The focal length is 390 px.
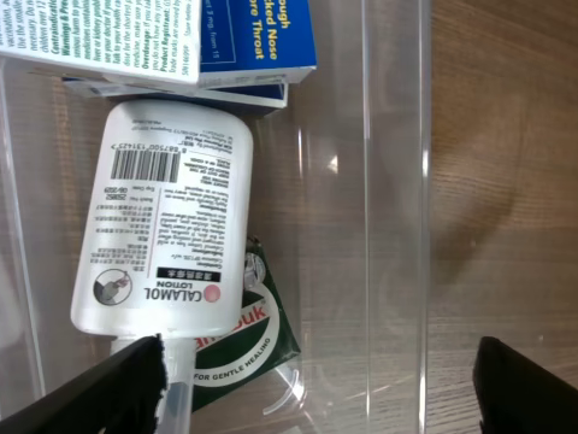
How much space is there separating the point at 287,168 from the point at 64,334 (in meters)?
0.137

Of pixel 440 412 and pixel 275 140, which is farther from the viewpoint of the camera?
pixel 440 412

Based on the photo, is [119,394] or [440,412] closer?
[119,394]

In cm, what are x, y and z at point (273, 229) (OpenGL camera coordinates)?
(-0.8, -0.7, -22.2)

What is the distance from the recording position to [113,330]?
0.148 meters

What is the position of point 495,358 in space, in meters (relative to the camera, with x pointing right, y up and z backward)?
(0.045, -0.031, -0.082)

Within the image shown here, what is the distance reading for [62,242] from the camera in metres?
0.189

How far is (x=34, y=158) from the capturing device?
183mm

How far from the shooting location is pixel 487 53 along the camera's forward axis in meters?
0.260

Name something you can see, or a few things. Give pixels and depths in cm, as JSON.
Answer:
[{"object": "white calamine lotion bottle", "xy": [165, 217], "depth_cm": 15.5}]

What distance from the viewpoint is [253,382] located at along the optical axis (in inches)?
8.92

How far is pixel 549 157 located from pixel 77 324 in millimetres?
327

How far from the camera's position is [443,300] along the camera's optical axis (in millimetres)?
267

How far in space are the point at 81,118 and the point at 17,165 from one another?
0.033 m

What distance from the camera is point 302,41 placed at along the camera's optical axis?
141mm

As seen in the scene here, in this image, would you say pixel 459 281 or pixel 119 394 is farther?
pixel 459 281

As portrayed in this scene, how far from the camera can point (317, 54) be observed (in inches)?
8.71

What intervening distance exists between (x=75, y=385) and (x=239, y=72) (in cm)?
10.4
